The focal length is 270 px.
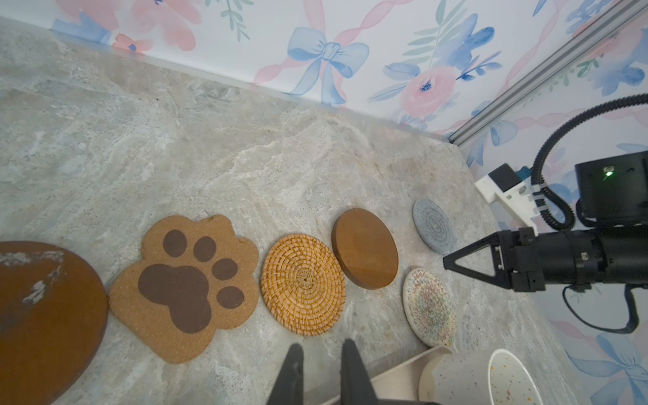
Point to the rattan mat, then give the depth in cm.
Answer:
[302, 284], 29.6 cm

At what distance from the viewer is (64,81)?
0.260 m

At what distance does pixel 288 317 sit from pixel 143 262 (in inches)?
5.57

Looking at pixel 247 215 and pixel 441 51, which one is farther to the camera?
pixel 441 51

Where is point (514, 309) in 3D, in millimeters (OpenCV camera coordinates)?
(367, 194, 522)

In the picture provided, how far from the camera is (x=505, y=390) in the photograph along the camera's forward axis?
30.2cm

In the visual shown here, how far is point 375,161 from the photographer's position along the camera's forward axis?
494 millimetres

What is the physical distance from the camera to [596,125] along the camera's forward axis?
567 millimetres

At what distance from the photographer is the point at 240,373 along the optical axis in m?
0.232

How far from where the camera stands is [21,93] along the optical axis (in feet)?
0.772

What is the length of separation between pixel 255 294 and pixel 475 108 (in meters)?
0.705

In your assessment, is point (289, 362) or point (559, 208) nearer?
point (289, 362)

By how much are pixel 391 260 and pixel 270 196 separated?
7.48 inches

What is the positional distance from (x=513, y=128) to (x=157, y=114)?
776 mm

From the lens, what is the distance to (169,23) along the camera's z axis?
1.067 ft

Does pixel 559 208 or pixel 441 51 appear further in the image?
pixel 441 51

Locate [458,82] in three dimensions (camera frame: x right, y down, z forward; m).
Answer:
(0.295, -0.247, 0.595)

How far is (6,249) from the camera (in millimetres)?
179
